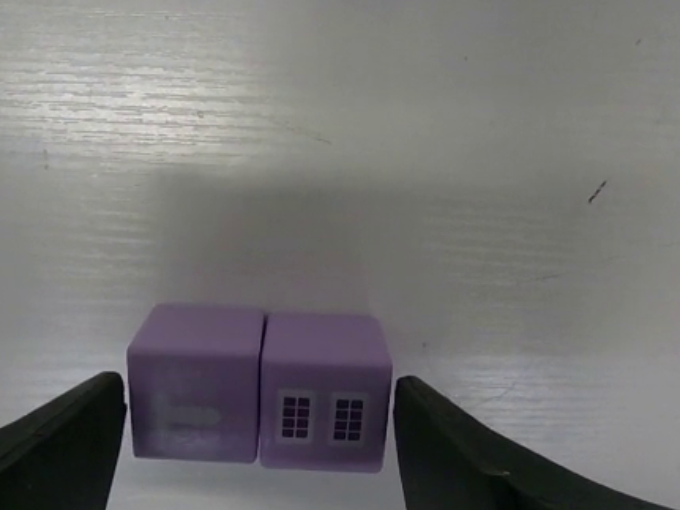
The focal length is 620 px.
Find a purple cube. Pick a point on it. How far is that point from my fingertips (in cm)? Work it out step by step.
Where the fingertips would meet: pixel (256, 389), depth: about 14.9 cm
Purple cube: pixel (194, 354), depth: about 13.5 cm
Ahead = object depth - fingertip depth = 13.5 - 14.9 = -1.4 cm
Right of the fingertips: about -1.3 cm
Down from the fingertips: about -0.9 cm
Straight-line distance = sqrt(ahead^2 + right^2 + down^2) = sqrt((-1.4)^2 + (-1.3)^2 + (-0.9)^2) = 2.1 cm
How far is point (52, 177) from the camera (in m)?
0.155
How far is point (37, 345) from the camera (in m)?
0.170
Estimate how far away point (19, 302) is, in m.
0.167
